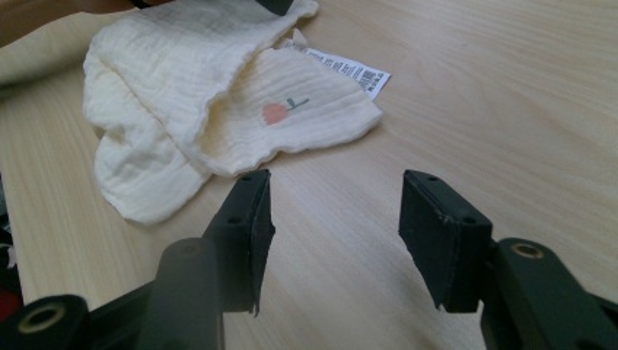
How far away from the viewer does the cream cloth @ 181,95 sit?
8.2 in

Does the gap between the lens and point 462,32 exceed 4 in?
yes

Range to point 458,121?
6.4 in

i need the depth for point 481,264
2.8 in

How far is point 222,24 located from the cream cloth @ 181,95?
2.9 in

Okay, point 172,166 versus point 222,24: which one's closer to the camera?
point 172,166

